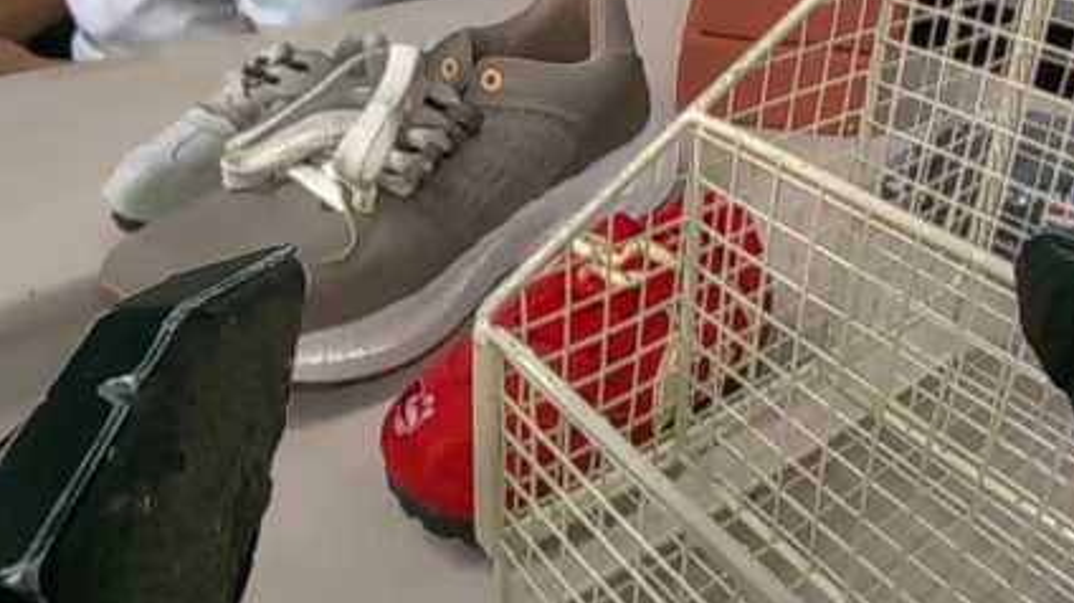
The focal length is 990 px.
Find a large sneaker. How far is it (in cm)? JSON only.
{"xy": [165, 173], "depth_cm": 42.8}
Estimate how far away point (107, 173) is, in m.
0.48
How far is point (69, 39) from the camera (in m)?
0.98
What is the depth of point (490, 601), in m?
0.27
